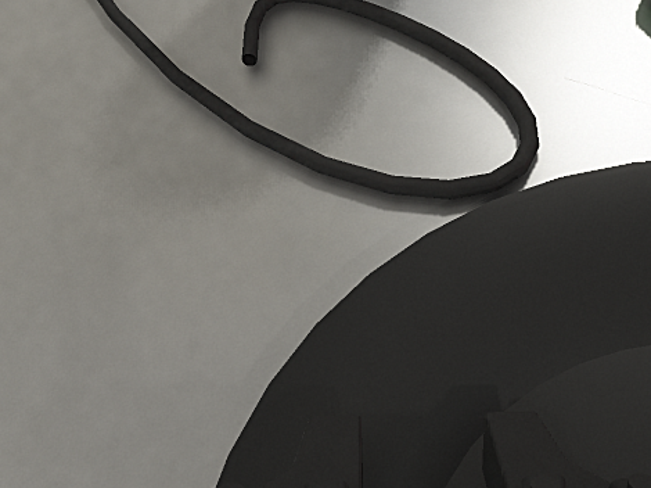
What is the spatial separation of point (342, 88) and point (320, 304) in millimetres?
81

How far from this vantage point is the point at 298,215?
20.5 centimetres

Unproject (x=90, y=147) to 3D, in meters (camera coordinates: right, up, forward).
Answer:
(-0.079, 0.032, 0.250)

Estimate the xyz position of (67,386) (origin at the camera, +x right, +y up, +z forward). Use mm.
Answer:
(-67, -37, 193)

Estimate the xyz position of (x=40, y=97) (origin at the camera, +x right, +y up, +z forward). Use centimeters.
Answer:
(-10.5, 5.4, 27.6)

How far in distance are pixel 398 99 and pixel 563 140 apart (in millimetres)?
53

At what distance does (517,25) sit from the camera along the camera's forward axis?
0.743ft

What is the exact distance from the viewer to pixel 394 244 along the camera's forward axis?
7.46 inches

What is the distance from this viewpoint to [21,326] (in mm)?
210

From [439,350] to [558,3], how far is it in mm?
132

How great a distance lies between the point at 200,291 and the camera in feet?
0.65

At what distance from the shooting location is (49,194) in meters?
0.24

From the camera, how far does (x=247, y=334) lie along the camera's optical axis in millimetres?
186

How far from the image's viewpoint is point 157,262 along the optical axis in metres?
0.21

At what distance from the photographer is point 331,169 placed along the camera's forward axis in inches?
8.11

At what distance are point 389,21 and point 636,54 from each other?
78 mm
